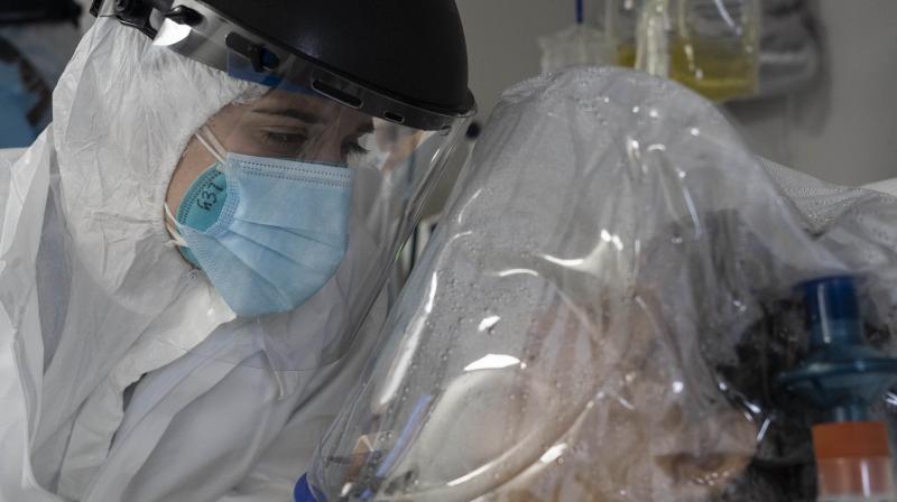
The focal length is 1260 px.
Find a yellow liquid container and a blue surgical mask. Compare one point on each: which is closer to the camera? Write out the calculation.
Yellow liquid container: at (714, 67), depth ≈ 126.1 cm
Blue surgical mask: at (266, 230), depth ≈ 103.8 cm
Depths: 103.8 < 126.1
Answer: blue surgical mask
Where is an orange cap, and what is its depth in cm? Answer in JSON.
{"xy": [851, 439], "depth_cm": 69.8}
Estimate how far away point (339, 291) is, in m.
1.099
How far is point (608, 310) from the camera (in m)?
0.764
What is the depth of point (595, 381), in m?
0.752
